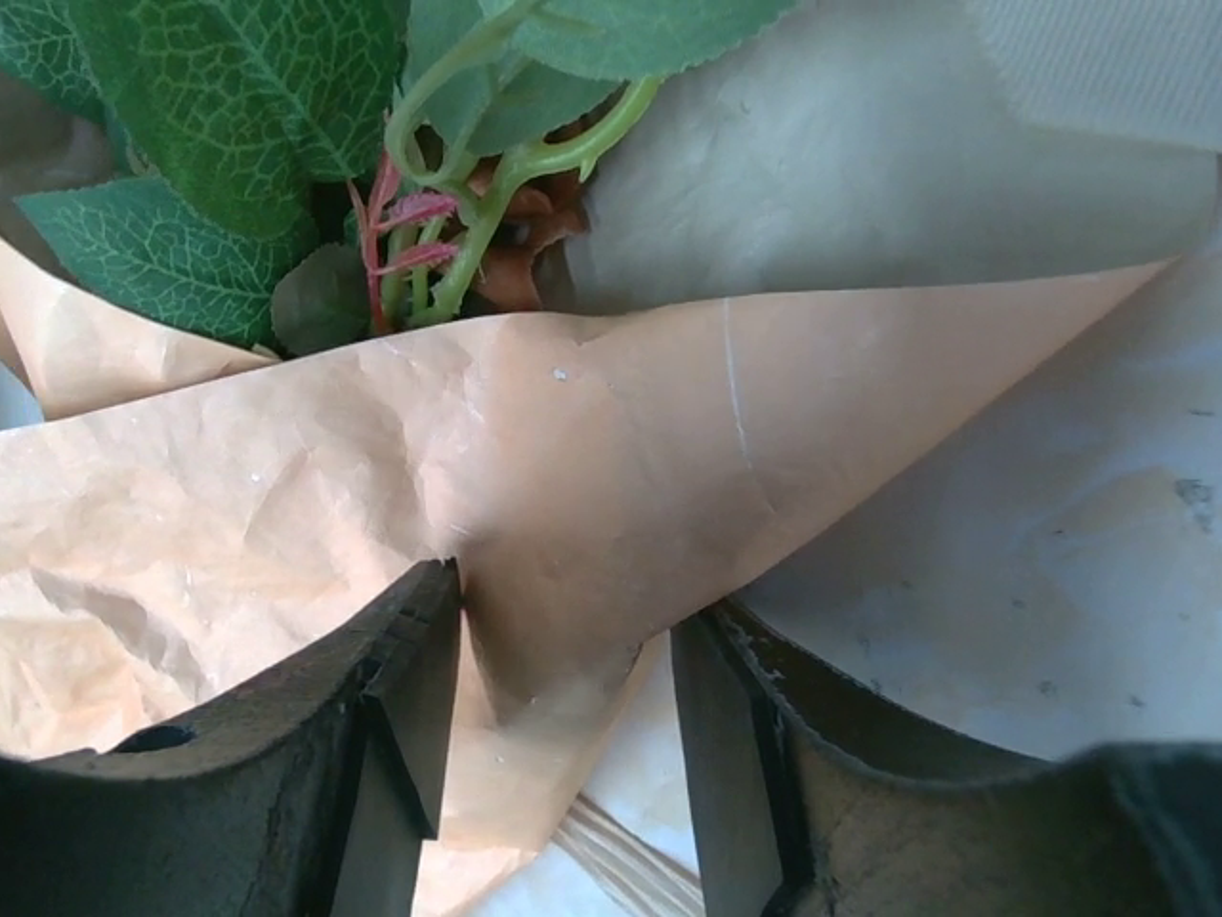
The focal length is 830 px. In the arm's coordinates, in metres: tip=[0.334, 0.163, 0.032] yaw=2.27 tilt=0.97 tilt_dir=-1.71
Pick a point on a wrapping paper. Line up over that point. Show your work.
Wrapping paper: pixel (42, 577)
Spot straight below the gripper: (559, 578)
Offset right in the image ≈ -0.093 m
Offset up in the image ≈ -0.009 m
Image right, in the arm's axes = (cos(yaw), sin(yaw)) = (cos(2.27), sin(2.27)) = (-0.644, 0.765)
Image up, in the arm's axes = (-sin(yaw), cos(yaw)) = (-0.765, -0.644)
Move = offset right * image right + offset up * image up = -0.093 * (-0.644, 0.765) + (-0.009) * (-0.765, -0.644) = (0.067, -0.065) m
Target = tip + move = (0.334, 0.163) + (0.067, -0.065) = (0.401, 0.098) m
Distance to move = sqrt(0.067^2 + (-0.065)^2) = 0.093 m
Lined up already (within 0.02 m)? 0.093 >= 0.02, so no
